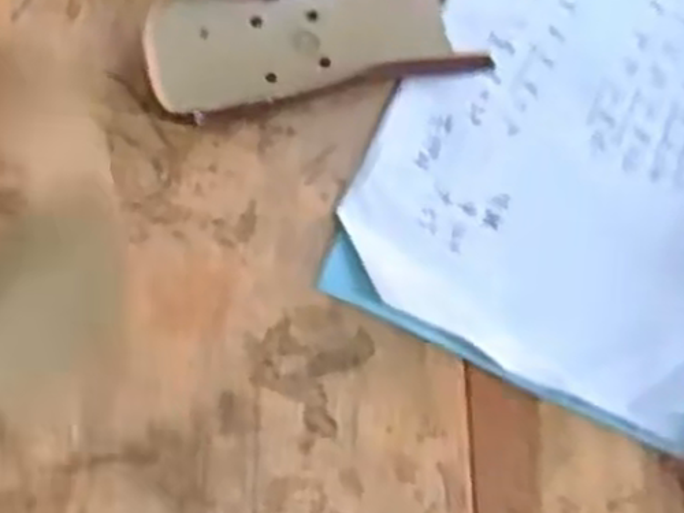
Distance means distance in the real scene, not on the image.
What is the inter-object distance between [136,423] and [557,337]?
0.144 metres

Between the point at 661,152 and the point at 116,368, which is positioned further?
the point at 661,152

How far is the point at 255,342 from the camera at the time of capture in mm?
332

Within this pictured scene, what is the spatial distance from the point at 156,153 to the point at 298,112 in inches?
2.10

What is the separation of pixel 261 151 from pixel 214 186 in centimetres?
2.3

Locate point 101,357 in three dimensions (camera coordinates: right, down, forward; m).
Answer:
(-0.079, 0.034, 0.321)

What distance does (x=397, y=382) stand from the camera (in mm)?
340

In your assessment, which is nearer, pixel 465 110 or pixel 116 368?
pixel 116 368

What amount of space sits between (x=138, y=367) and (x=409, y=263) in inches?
3.90

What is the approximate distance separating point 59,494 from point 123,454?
2.4 cm

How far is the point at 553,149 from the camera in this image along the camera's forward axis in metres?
0.375

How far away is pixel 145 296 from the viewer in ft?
1.080

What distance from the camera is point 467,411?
1.118ft

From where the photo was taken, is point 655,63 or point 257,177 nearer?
point 257,177

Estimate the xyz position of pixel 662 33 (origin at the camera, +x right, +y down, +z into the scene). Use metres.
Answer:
(0.117, -0.083, 0.395)

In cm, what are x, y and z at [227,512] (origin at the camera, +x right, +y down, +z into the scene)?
(-3.7, 8.2, 31.5)

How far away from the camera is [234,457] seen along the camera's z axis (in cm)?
32.0

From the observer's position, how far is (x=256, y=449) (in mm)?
322

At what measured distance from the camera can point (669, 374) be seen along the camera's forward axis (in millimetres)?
351

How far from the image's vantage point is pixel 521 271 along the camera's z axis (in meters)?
0.357

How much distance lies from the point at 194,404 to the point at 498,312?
0.351ft
